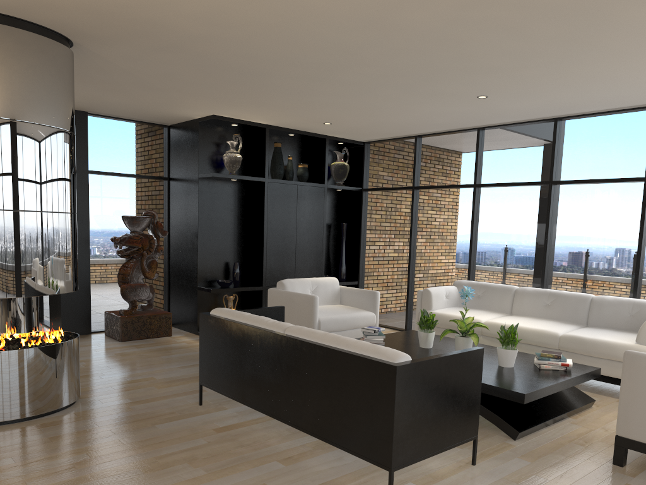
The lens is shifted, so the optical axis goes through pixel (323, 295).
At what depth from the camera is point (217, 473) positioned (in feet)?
10.7

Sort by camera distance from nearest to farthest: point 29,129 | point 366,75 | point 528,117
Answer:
point 29,129, point 366,75, point 528,117

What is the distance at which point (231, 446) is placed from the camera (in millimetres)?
3656

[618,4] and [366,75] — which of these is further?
[366,75]

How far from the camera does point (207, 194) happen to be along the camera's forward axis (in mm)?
7104

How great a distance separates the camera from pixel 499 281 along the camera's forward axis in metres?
6.86

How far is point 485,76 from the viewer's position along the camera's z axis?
4649 millimetres

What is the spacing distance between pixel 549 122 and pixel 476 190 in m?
1.14

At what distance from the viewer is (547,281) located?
6.41 metres

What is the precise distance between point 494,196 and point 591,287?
63.3 inches

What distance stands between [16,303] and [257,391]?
1.85 m

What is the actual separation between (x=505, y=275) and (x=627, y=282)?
4.56 ft

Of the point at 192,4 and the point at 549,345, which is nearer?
the point at 192,4

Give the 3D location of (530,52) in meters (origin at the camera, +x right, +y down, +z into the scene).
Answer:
(1.48, -1.74, 3.98)

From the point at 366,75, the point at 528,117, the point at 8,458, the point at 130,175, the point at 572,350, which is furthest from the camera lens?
the point at 130,175

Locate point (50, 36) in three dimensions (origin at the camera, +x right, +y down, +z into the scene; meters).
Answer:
(-1.89, -1.80, 3.87)

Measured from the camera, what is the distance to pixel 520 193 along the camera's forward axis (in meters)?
6.60

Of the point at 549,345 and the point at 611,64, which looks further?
the point at 549,345

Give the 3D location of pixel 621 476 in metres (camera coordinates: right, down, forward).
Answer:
(1.82, 1.10, 3.40)

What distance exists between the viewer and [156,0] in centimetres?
329

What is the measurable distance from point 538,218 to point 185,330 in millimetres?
4671

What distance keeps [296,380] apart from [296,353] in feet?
0.55

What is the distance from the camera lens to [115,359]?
5852 mm
